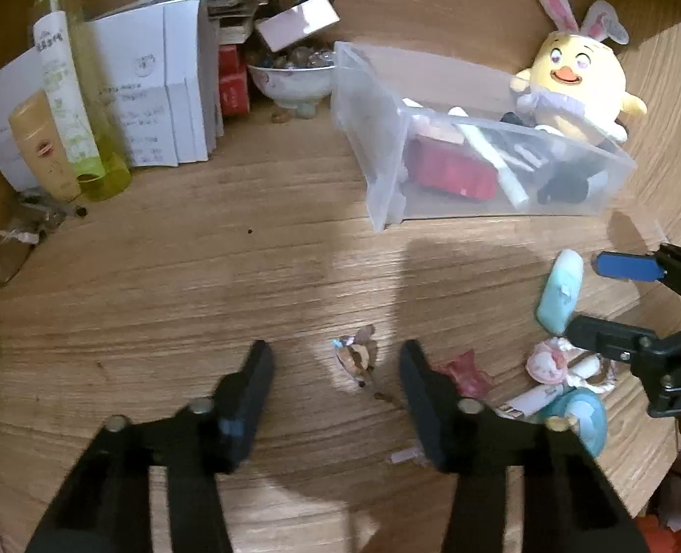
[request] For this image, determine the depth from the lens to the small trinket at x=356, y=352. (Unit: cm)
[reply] 12.3 centimeters
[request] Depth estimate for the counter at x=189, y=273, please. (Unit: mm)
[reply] 151 millimeters
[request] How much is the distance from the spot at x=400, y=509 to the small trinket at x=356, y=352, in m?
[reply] 0.070 meters
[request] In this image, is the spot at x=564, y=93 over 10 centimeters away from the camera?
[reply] yes
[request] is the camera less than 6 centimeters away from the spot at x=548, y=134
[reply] no
